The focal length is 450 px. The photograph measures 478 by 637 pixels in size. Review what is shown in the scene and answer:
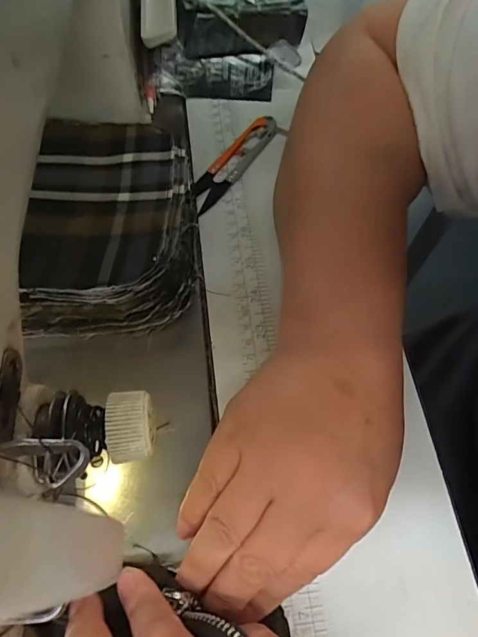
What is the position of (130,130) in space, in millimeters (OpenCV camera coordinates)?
(-67, -115, 278)

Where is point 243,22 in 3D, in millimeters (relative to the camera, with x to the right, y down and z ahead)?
(3, -210, 321)

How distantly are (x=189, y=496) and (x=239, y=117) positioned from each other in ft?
0.917

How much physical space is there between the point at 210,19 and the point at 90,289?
21.4 centimetres

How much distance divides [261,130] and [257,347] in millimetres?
166

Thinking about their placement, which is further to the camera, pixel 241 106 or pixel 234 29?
pixel 241 106

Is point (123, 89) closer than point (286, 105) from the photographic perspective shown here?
Yes

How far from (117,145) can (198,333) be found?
125mm

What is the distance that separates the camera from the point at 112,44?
0.265m

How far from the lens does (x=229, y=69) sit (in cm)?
34.4

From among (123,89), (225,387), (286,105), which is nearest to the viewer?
(225,387)

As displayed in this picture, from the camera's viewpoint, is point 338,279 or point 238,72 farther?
point 238,72

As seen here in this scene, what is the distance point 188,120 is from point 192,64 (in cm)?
3.9

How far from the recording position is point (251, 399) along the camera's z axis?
7.80 inches

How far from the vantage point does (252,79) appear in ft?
1.153

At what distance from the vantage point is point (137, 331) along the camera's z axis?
10.50 inches

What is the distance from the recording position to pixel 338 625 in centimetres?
21.5

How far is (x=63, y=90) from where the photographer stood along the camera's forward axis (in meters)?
0.273

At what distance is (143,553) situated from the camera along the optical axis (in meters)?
0.225

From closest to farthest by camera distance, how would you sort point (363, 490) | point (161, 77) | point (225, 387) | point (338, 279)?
point (363, 490) < point (338, 279) < point (225, 387) < point (161, 77)

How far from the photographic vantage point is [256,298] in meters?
0.289

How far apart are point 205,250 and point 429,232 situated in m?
0.186

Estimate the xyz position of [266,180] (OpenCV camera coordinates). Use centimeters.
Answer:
(2.0, -10.1, 33.2)
